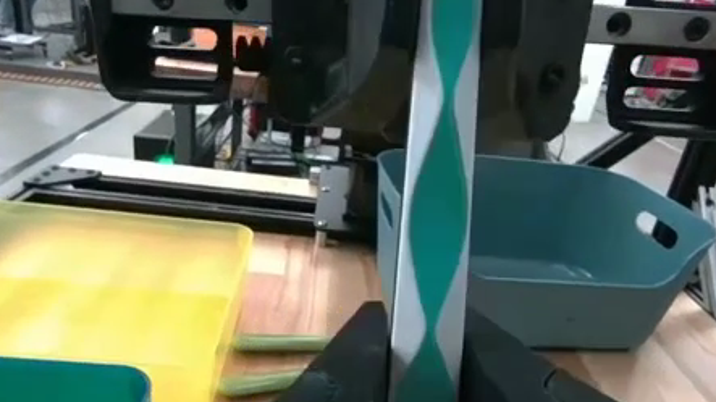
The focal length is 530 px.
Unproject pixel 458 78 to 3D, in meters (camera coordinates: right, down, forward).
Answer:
(0.016, -0.019, 0.085)

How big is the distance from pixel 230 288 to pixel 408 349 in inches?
15.78

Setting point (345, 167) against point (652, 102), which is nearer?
point (652, 102)

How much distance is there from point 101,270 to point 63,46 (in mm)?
5427

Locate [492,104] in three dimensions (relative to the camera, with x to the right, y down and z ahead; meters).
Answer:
(0.029, -0.021, 0.113)

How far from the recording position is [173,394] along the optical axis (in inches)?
11.86

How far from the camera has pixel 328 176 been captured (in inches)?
26.55

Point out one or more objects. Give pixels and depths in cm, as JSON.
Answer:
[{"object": "utensil", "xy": [429, 265], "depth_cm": 8.4}]

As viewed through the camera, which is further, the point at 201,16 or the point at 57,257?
the point at 57,257

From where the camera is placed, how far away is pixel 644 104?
0.514 ft

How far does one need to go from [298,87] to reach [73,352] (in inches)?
13.11

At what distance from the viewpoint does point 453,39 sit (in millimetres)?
84

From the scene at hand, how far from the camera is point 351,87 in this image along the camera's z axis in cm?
10.4

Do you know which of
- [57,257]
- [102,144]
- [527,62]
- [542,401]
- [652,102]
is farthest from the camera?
[102,144]

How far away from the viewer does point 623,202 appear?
0.53 m

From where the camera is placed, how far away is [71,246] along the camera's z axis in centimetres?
46.7

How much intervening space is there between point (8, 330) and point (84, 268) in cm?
8.6

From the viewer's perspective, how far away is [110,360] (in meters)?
0.37
